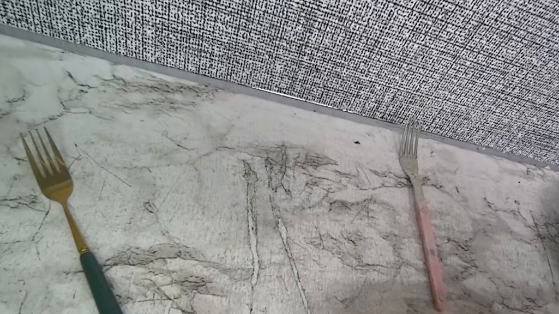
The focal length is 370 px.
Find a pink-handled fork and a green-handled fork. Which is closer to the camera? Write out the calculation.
Pink-handled fork: at (424, 233), depth ≈ 39.4 cm
Green-handled fork: at (84, 244), depth ≈ 28.9 cm
Comparison: 28.9 < 39.4
Closer: green-handled fork
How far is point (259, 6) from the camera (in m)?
0.369
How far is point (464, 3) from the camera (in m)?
0.369
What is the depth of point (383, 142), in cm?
44.3
